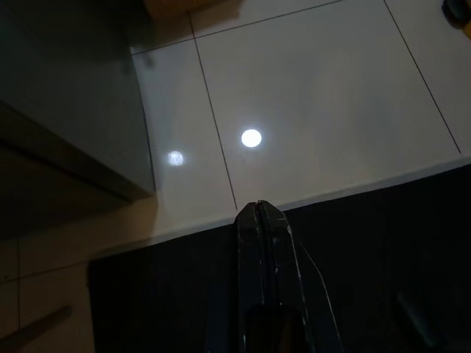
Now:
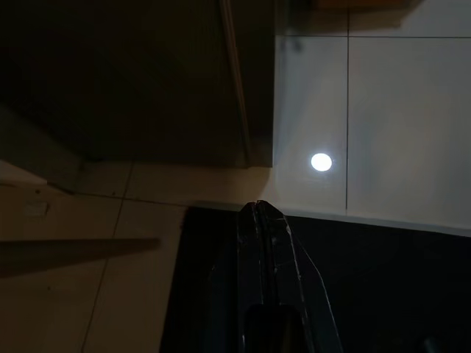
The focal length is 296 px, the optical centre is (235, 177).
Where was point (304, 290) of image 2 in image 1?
on the gripper
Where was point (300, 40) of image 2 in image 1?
[150, 54]
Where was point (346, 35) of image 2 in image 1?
[193, 37]
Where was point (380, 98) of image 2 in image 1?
[240, 90]
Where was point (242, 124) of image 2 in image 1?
[86, 181]
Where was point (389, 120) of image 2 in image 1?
[254, 109]
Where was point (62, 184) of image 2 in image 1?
out of view
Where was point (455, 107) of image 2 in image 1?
[308, 79]
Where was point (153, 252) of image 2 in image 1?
[67, 321]
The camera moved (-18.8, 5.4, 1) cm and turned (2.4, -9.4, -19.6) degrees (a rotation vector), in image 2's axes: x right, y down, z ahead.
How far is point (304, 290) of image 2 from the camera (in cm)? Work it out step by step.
Same point in image 1: it moves with the camera, so can't triangulate
Depth ≈ 6.9 cm
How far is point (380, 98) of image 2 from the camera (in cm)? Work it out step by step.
Same point in image 1: (240, 90)
Lens distortion: small
Without the rotation = (240, 90) rotated by (-2.4, 9.4, 19.6) degrees = (315, 116)
Parallax in x = 315 - 380 = -65 px
Pixels from centre = 315 - 235 = 80 px
Depth = (focal length × move right - pixels from centre × move ahead) / parallax = (296 × (-18.8) - 80 × 1) / (-65) = (-5564.8 - 80) / (-65) = -5644.8 / (-65) = 86.8 cm
